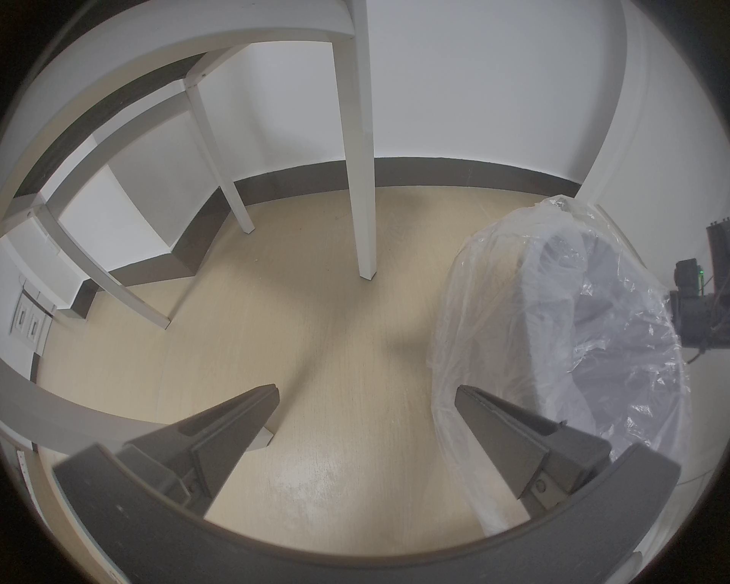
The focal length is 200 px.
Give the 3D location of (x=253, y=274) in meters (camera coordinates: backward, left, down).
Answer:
(-0.407, 0.253, -0.041)

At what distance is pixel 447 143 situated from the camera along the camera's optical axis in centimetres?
45.3

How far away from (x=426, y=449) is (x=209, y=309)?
48.9 cm

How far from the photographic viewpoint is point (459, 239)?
435 mm

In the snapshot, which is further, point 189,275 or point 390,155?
point 390,155

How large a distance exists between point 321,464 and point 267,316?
270 mm

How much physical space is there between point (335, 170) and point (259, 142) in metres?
0.232

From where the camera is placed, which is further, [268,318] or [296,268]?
[296,268]

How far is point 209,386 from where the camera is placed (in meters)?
0.276

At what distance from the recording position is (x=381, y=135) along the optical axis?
44.0 centimetres

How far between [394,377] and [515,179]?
751mm

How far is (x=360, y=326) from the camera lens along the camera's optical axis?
332 millimetres

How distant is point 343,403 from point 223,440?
0.806ft

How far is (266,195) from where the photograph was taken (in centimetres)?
54.9

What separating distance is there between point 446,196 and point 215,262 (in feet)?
2.242

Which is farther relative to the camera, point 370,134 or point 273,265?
point 273,265

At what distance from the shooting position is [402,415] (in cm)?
25.3

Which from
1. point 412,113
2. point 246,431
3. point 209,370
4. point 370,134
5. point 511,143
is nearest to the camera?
point 246,431

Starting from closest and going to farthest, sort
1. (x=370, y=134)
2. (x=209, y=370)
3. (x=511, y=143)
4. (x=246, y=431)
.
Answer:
(x=246, y=431)
(x=370, y=134)
(x=209, y=370)
(x=511, y=143)

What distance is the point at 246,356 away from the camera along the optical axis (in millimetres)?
308

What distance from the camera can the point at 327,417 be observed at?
0.838 ft

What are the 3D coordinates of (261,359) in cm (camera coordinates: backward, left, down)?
(-30.5, 17.9, 11.5)

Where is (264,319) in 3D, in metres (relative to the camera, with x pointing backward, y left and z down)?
(-0.346, 0.192, 0.050)
